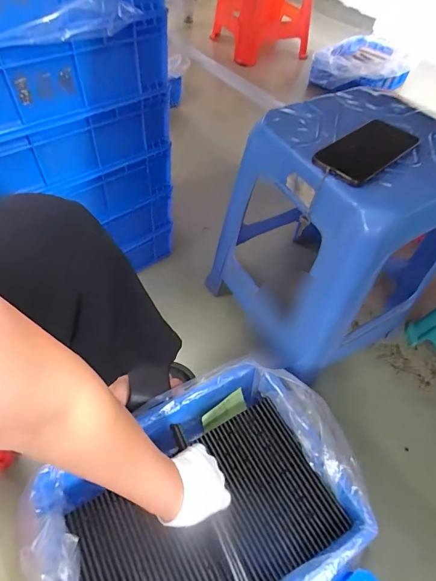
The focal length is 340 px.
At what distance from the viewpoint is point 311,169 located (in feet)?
1.48

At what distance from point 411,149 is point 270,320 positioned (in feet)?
1.21

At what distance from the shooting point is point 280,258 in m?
0.98

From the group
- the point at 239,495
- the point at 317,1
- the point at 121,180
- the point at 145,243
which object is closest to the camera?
the point at 239,495

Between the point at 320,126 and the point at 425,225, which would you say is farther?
the point at 320,126

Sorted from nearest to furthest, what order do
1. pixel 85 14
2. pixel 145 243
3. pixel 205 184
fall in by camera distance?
pixel 85 14, pixel 145 243, pixel 205 184

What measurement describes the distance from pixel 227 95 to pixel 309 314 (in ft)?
3.25

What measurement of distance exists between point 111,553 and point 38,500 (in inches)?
4.99

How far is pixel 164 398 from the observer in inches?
22.82

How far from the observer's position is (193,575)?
47.2 centimetres

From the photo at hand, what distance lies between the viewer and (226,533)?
1.656 ft

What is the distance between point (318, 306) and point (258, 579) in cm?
40.5

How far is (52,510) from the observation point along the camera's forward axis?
1.573ft

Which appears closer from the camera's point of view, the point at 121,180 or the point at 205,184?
the point at 121,180

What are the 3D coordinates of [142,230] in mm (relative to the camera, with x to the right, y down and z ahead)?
(-167, -134, 759)

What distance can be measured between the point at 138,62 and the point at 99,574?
2.436ft

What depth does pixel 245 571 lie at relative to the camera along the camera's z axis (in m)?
0.48

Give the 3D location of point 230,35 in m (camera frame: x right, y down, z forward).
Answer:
(0.057, -1.182, 1.594)

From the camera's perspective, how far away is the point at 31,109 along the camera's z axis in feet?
1.58

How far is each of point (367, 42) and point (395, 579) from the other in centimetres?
168.9

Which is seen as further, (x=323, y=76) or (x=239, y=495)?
(x=323, y=76)

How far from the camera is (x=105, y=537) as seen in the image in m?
0.49

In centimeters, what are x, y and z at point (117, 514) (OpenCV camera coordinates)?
(-14.8, 33.0, 50.6)
